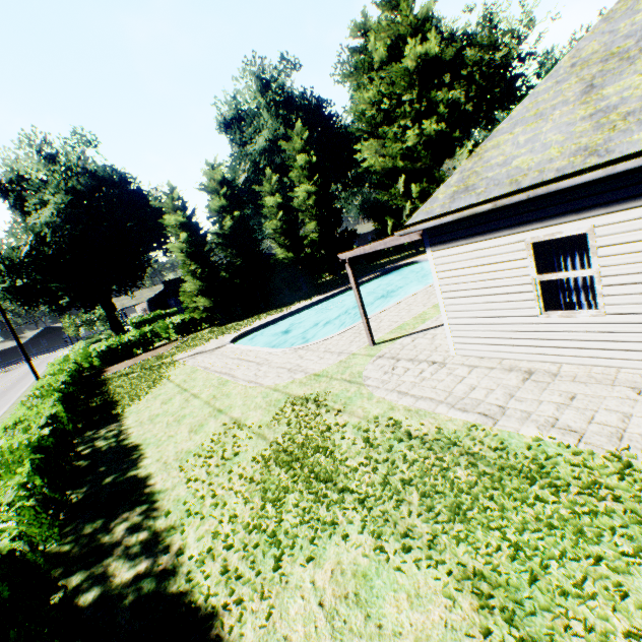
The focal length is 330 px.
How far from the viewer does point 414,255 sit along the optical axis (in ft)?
115

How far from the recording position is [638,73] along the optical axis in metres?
5.05

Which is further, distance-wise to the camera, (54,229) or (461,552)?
(54,229)

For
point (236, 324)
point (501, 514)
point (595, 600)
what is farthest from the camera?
point (236, 324)

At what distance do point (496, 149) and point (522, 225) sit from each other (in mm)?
1801

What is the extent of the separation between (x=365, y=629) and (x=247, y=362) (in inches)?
451

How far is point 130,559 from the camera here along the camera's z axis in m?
4.93

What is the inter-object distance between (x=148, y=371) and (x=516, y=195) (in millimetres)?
19169

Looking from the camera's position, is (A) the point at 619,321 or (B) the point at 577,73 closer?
(A) the point at 619,321

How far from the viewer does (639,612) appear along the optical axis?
2578 millimetres

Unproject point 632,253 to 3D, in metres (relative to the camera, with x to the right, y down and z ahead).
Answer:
(4.82, -1.04, 5.03)

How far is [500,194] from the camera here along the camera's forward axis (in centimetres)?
589

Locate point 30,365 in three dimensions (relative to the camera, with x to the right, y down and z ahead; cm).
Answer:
(-1757, 268, 1970)

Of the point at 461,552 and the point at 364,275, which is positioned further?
the point at 364,275

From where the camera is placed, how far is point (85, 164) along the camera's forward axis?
3729 cm

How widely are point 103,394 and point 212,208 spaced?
1882 cm

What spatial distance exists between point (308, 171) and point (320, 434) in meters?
33.8

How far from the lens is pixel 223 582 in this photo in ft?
13.3

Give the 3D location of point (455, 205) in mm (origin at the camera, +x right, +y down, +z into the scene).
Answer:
(2752, -2354, 6648)

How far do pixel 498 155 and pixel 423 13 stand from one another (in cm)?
3273

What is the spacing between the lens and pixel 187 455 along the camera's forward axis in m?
7.54

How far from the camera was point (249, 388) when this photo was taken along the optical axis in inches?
419

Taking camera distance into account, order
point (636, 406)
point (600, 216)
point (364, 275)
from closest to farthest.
point (636, 406) < point (600, 216) < point (364, 275)
